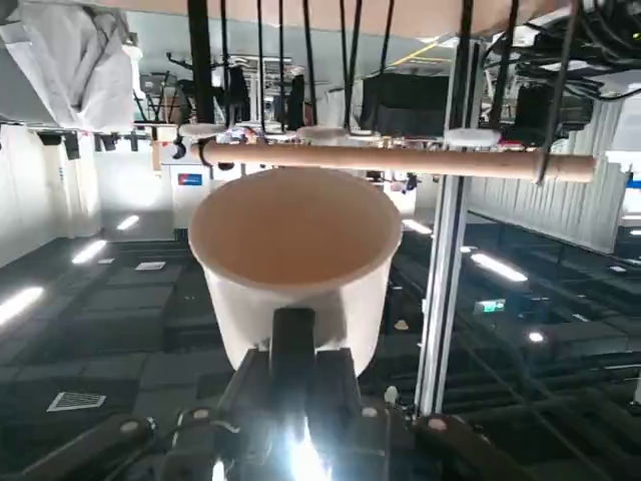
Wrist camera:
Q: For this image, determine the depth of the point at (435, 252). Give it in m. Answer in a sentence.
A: Seen from the camera, the point at (435, 252) lies at a depth of 0.70m.
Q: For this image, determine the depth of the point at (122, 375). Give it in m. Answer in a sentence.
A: Seen from the camera, the point at (122, 375) lies at a depth of 3.98m.
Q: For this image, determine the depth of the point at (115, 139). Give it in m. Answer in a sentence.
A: Seen from the camera, the point at (115, 139) lies at a depth of 6.49m.
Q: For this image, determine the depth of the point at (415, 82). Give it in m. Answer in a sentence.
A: Seen from the camera, the point at (415, 82) lies at a depth of 4.90m.
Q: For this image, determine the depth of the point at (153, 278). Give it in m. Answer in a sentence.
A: Seen from the camera, the point at (153, 278) lies at a depth of 5.94m.
